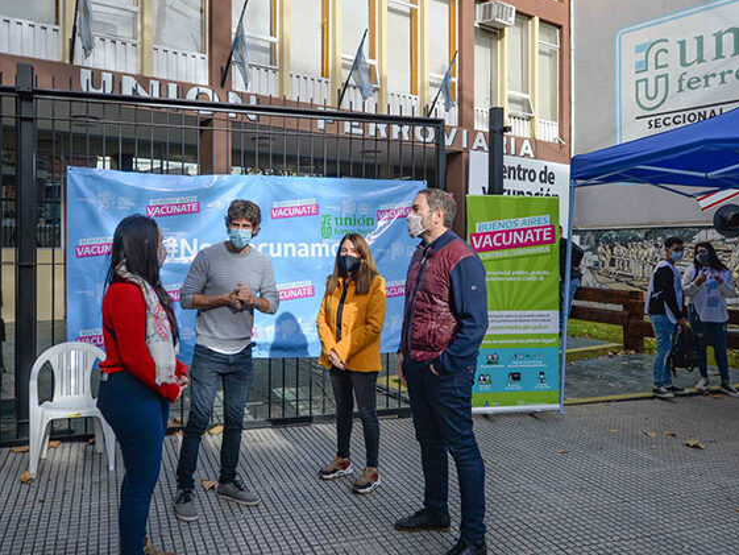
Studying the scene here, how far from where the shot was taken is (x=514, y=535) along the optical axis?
403 cm

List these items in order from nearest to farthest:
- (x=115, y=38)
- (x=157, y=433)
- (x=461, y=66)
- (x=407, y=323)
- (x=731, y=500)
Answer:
1. (x=157, y=433)
2. (x=407, y=323)
3. (x=731, y=500)
4. (x=115, y=38)
5. (x=461, y=66)

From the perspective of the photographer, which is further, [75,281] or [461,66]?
[461,66]

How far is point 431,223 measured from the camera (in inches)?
152

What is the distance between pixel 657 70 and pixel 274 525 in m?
10.4

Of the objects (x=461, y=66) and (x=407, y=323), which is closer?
(x=407, y=323)

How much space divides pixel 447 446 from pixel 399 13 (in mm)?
15329

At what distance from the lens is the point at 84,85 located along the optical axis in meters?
12.0

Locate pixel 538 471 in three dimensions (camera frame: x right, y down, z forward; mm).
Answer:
(1294, 1487, 5253)

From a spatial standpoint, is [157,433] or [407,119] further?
[407,119]

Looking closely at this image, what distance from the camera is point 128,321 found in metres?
3.04

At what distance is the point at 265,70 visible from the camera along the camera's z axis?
1458 cm

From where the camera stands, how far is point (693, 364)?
841cm

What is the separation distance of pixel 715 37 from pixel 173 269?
9611 millimetres

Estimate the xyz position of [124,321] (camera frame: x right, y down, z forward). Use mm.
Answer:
(-1091, 194, 3038)

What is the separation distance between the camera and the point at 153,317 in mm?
3125

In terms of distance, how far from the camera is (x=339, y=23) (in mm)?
15598

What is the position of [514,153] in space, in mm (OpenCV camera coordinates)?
(3930, -3357, 18613)

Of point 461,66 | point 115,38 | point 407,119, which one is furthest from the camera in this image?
point 461,66

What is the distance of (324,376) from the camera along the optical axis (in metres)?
8.16

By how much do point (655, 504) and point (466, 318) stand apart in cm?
217

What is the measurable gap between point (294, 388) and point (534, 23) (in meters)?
15.8

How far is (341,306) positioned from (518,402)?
2.81m
